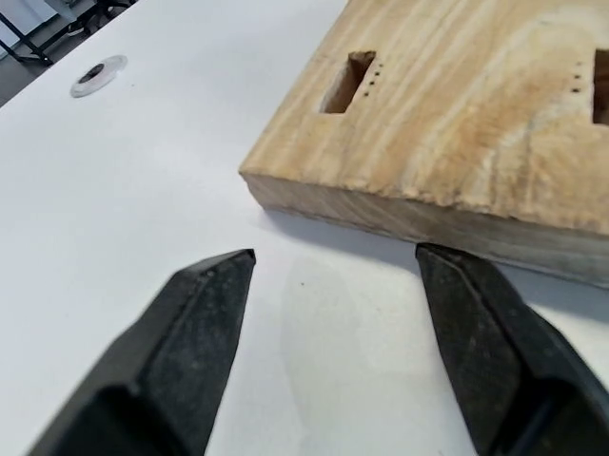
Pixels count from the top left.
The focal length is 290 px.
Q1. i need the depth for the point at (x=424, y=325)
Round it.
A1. roughly 9 cm

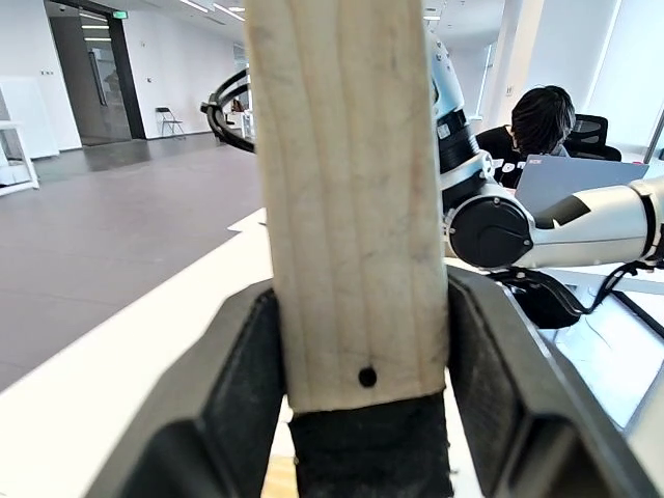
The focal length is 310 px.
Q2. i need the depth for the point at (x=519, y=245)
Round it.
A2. roughly 29 cm

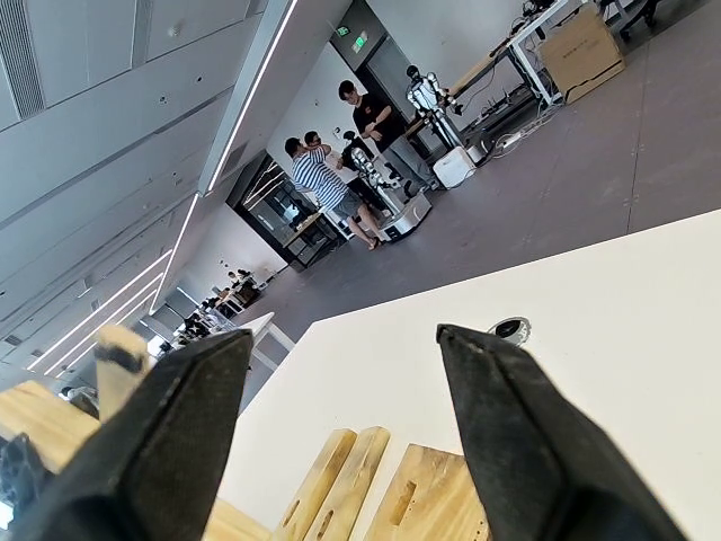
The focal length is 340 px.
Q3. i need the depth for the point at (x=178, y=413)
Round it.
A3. roughly 6 cm

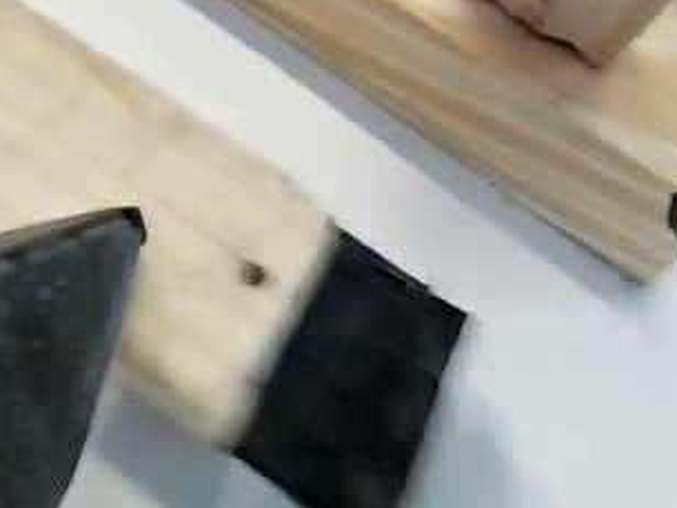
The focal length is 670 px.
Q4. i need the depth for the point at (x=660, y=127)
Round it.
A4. roughly 13 cm

